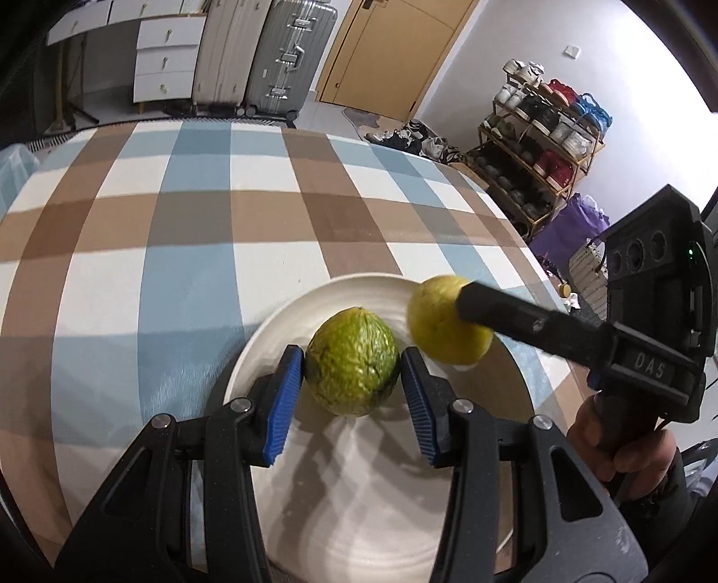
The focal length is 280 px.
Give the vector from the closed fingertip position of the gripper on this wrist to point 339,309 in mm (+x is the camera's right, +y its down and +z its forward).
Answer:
(-8, -16, 48)

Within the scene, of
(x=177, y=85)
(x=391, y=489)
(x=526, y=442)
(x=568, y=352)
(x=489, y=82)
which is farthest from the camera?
(x=489, y=82)

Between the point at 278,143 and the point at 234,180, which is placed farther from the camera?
the point at 278,143

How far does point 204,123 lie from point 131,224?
210 millimetres

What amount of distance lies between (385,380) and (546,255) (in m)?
1.558

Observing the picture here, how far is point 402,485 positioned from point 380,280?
5.49 inches

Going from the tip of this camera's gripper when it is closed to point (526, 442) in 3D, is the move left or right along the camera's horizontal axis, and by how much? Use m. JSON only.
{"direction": "right", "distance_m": 0.055}

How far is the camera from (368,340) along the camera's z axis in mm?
115

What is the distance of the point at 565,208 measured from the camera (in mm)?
1162

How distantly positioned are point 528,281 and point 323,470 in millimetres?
375

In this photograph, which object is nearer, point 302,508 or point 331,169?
point 302,508

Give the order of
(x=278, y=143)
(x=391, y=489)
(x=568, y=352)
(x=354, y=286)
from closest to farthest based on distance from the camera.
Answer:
(x=568, y=352), (x=391, y=489), (x=354, y=286), (x=278, y=143)

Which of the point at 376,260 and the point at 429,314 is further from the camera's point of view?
the point at 376,260

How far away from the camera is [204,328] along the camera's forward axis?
15.4 cm

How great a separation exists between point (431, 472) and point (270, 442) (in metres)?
0.132

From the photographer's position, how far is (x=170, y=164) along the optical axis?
227mm

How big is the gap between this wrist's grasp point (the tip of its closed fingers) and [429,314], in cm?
4.9

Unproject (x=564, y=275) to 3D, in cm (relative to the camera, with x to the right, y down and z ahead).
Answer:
(97.6, -2.6, 99.4)

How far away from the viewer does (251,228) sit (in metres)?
0.216

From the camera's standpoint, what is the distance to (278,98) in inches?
49.93

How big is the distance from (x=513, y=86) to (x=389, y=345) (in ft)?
6.522

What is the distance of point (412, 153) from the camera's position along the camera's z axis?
5.333ft

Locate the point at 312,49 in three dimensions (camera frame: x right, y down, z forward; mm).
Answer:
(-217, -1249, 1089)

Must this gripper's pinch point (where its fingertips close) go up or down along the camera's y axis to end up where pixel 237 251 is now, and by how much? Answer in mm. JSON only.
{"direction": "up", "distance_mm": 57}

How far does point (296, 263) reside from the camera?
21.4 cm

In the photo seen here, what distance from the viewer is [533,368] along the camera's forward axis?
0.804ft

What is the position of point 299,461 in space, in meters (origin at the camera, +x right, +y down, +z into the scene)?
(-0.029, 0.099, 0.126)
